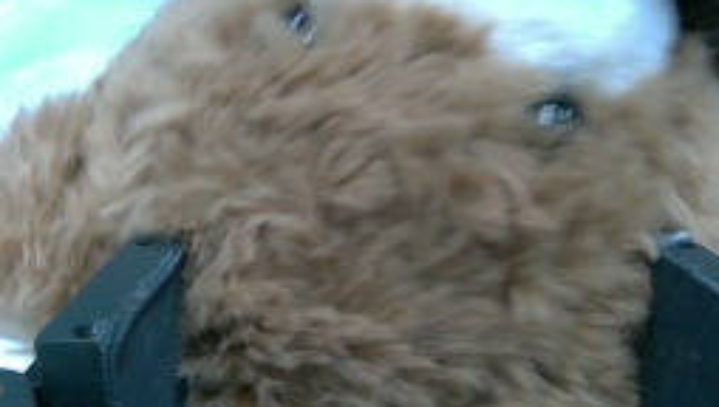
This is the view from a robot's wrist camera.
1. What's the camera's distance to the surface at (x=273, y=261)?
~8.0cm.
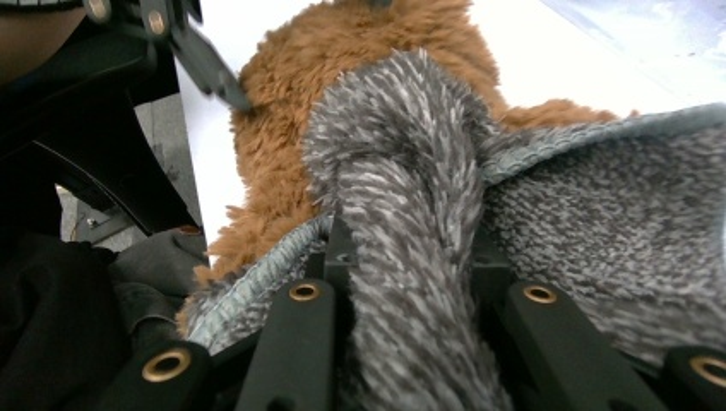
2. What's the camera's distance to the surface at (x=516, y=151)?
~11.0cm.
